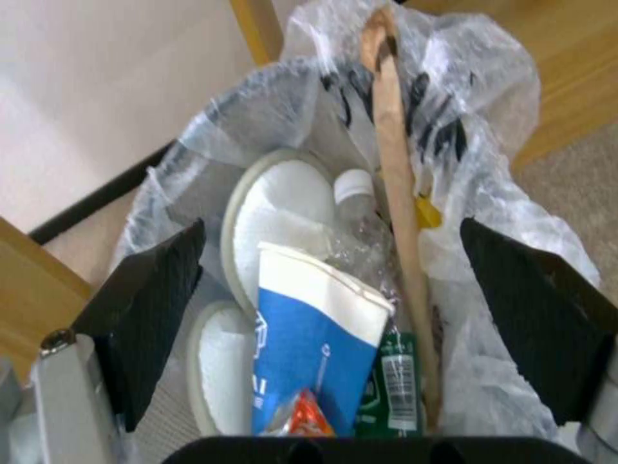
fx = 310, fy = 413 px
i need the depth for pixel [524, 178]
about 0.445 meters

